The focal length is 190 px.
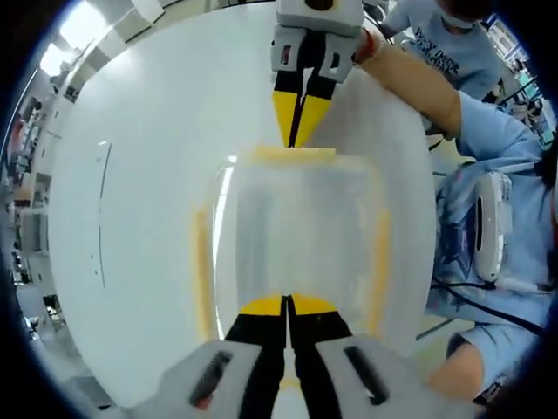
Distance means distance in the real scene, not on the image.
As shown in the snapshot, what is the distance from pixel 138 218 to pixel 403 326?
41.6cm

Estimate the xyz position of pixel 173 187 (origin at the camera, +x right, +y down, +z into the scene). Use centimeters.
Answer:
(-14.7, -2.8, 21.0)

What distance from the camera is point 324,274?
7.65 inches

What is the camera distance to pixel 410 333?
17.9cm

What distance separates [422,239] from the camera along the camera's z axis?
0.192 metres

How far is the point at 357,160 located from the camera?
0.673 feet

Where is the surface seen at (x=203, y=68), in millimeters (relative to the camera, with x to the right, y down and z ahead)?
(-142, -244, 230)

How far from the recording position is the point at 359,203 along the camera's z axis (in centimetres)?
20.0

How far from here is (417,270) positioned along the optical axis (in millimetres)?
189

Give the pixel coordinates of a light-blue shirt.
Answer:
(514, 157)

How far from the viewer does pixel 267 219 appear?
202mm

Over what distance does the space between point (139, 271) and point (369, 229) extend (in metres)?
0.326

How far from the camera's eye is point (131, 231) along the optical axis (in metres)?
0.208

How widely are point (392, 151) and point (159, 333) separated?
0.438m

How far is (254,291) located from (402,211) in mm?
204
